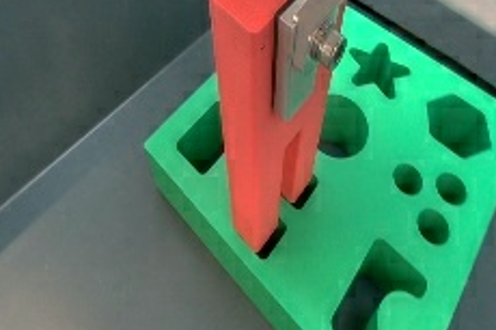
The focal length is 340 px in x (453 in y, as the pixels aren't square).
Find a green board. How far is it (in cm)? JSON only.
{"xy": [365, 281], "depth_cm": 26.7}
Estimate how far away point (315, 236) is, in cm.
23.4
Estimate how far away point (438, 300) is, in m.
0.21
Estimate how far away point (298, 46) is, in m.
0.12
